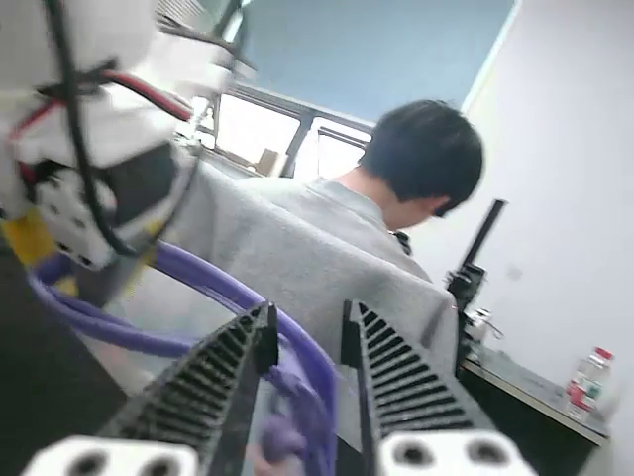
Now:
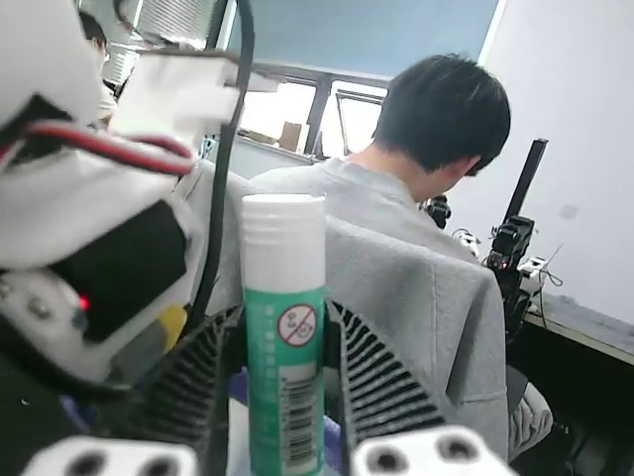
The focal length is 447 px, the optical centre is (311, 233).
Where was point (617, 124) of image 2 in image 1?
[568, 200]
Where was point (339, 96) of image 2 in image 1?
[320, 133]
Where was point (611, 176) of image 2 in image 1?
[557, 246]
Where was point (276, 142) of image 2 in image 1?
[251, 166]
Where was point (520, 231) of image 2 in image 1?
[472, 278]
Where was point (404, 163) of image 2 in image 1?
[382, 189]
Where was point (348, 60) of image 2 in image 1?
[333, 100]
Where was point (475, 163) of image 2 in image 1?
[443, 203]
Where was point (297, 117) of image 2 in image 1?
[276, 146]
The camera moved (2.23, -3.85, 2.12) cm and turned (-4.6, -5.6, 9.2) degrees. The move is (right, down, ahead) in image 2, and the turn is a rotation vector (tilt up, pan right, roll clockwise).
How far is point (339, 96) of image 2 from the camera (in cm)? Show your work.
Same point in image 1: (320, 133)
Lens distortion: small
Corrected for the turn = (320, 133) rotated by (4.6, 5.6, -9.2) degrees = (345, 90)
Disparity in x = 345 − 339 = 6 px, too small to triangulate
Depth by eye ≈ 184.3 cm
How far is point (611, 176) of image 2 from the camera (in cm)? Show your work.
Same point in image 1: (557, 246)
Lens distortion: small
Corrected for the turn = (557, 246) rotated by (4.6, 5.6, -9.2) degrees = (614, 164)
Disparity in y = 164 − 176 = -12 px
Pixels from centre = 164 − 233 = -69 px
Depth = (focal length × move down − pixels from centre × move ahead) / disparity = (447 × (-3.85) − (-69) × 2.12) / (-12) = (-1720.95 − (-146.28)) / (-12) = -1574.67 / (-12) = 131.2 cm
